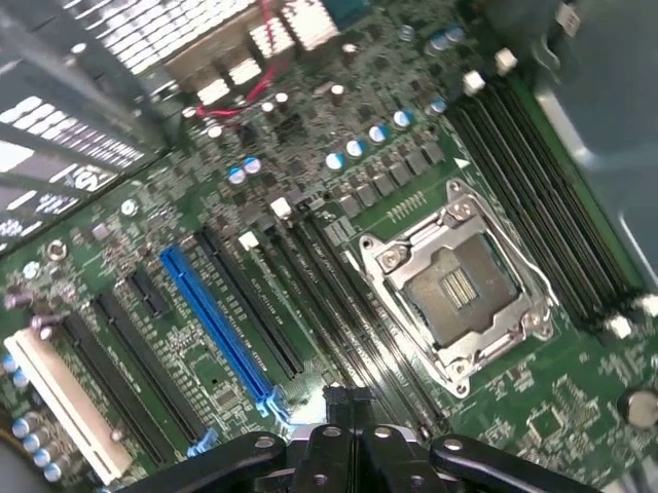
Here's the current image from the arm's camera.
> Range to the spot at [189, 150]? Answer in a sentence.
The spot at [189, 150] is at a depth of 208mm.
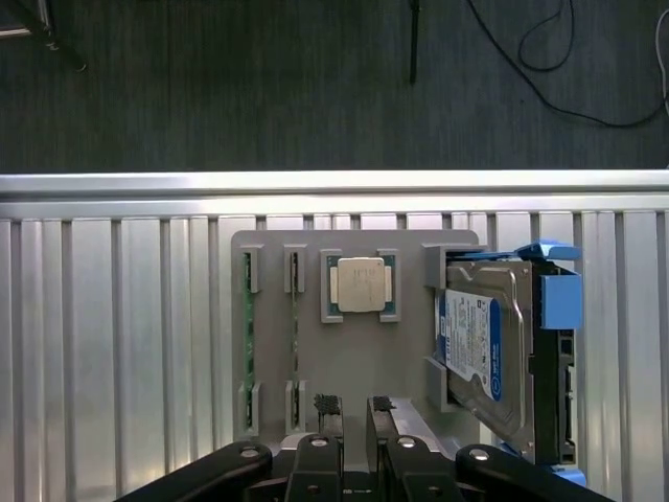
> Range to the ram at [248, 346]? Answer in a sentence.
The ram at [248, 346] is at a depth of 321mm.
